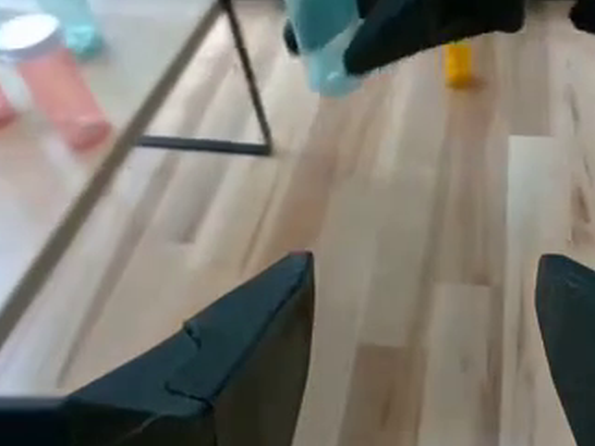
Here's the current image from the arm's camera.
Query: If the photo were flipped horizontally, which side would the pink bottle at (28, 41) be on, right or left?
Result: right
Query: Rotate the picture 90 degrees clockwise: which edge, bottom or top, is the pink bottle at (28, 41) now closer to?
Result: top
